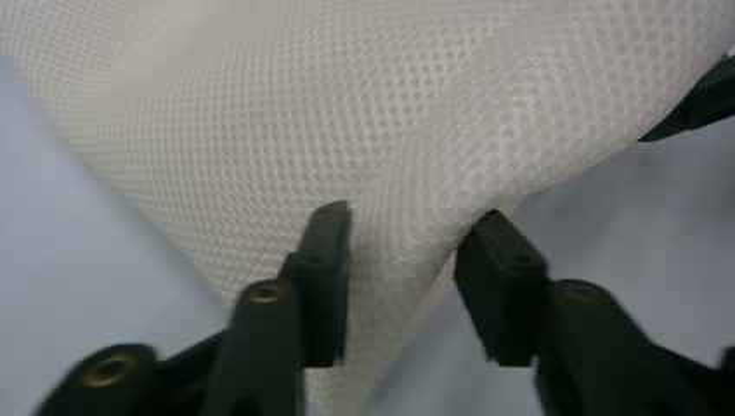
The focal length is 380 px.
Work out which of the point at (300, 45) and the point at (127, 175) is closer to the camera. Reply in plain English.
For the point at (300, 45) versus the point at (127, 175), closer to the camera is the point at (300, 45).

Work out which of the point at (184, 21) and the point at (292, 262) is closer to the camera. Reply in plain English.
For the point at (184, 21) versus the point at (292, 262), closer to the camera is the point at (292, 262).

Work out which of the point at (89, 32) and the point at (352, 208) is closer to the camera. Reply in plain English.
For the point at (89, 32) versus the point at (352, 208), closer to the camera is the point at (352, 208).

Estimate how far from the lens the point at (666, 75) is. Reply in plain English.
The camera is separated from the point at (666, 75) by 8.1 centimeters.

How far does the point at (352, 208) sit from the point at (300, 45)? Reply in plain English.
Taking depth into account, the point at (300, 45) and the point at (352, 208) are 6.1 centimeters apart.

